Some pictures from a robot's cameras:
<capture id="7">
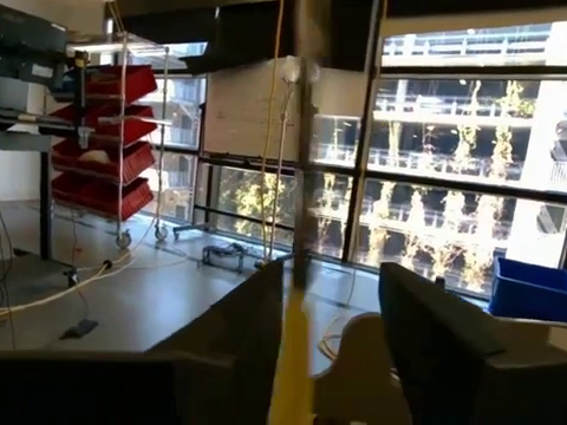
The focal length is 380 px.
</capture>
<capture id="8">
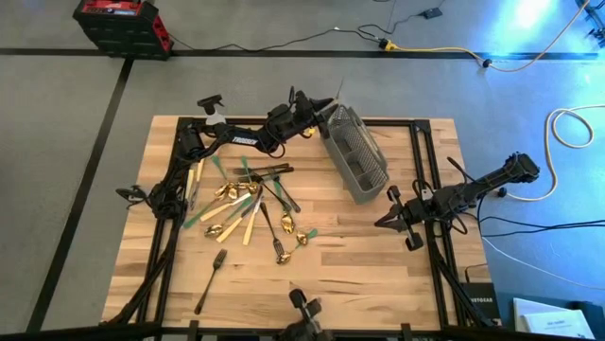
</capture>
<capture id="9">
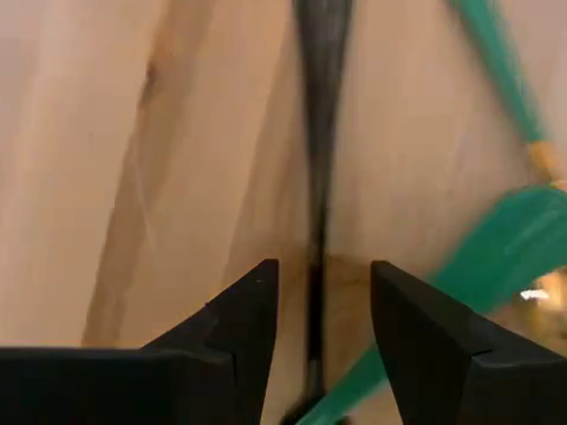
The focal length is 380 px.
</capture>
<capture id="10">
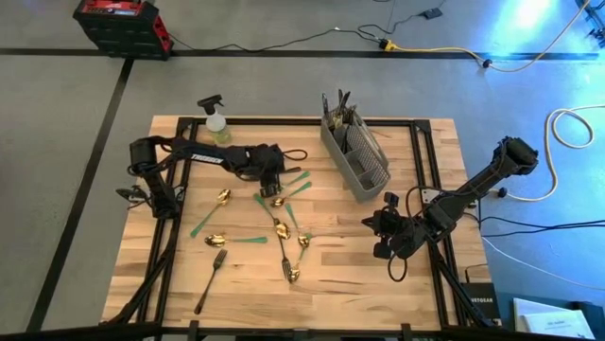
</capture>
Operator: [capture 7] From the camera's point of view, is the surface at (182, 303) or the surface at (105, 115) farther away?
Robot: The surface at (105, 115).
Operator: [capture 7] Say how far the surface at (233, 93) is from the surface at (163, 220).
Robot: 1.40 meters.
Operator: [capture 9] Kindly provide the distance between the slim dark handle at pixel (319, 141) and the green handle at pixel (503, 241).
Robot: 0.06 meters.
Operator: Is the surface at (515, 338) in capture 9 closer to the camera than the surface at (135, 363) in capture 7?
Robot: No.
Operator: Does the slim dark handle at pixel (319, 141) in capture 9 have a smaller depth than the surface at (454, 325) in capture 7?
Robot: No.
